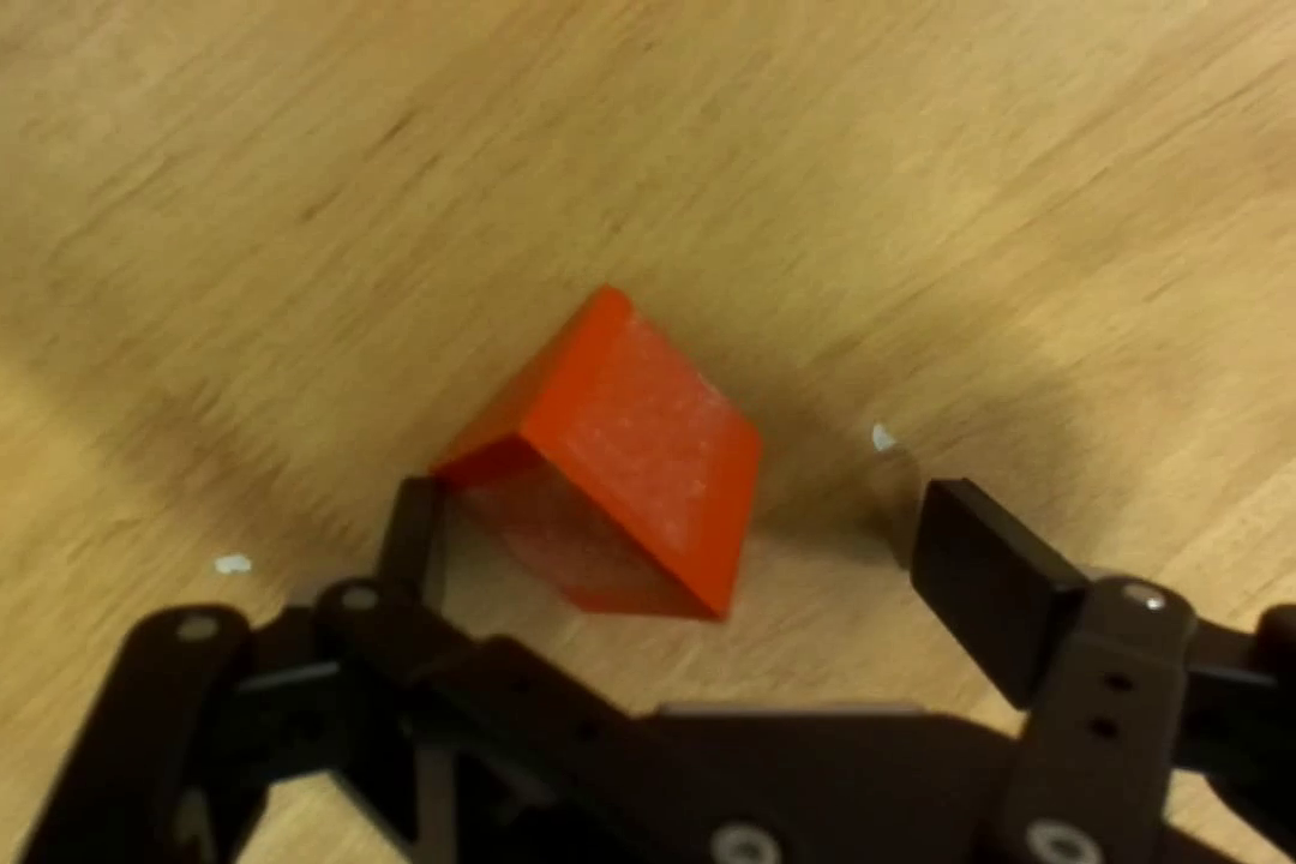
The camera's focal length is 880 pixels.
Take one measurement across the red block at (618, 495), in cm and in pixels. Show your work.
Actual size ≈ 4.4 cm
Endpoints: (541, 575), (720, 393)
Size in the image = sqrt((720 - 541)^2 + (575 - 393)^2) = 255 px
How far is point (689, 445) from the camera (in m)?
0.14
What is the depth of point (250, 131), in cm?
14.3
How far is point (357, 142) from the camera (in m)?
0.14
